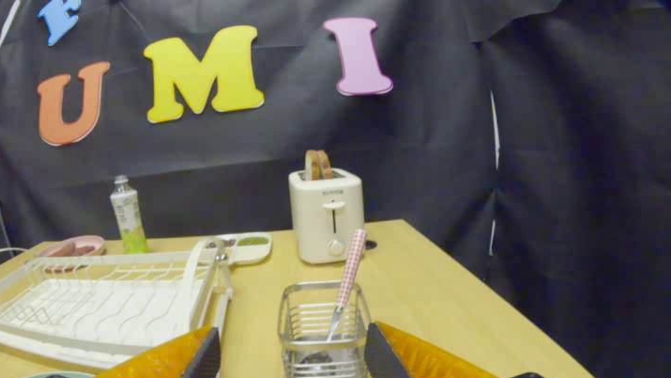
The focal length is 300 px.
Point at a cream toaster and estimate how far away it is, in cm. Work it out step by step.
Position in the image: (326, 214)
Endpoints: (292, 217), (363, 211)
Span in pixels = √((363 - 292)² + (217 - 211)²) = 71 px
Physical span ≈ 12.4 cm
Distance from the camera = focal length × physical span / span in pixels = 300 × 12.4 / 71 = 52.4 cm
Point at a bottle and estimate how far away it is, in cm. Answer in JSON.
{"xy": [128, 214], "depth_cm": 57.1}
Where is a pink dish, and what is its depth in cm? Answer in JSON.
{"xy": [75, 245], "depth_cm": 65.3}
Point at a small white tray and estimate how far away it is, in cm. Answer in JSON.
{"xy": [250, 245], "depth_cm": 62.3}
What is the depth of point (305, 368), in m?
0.230
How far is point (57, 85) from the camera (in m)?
0.678
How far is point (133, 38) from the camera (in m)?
0.683
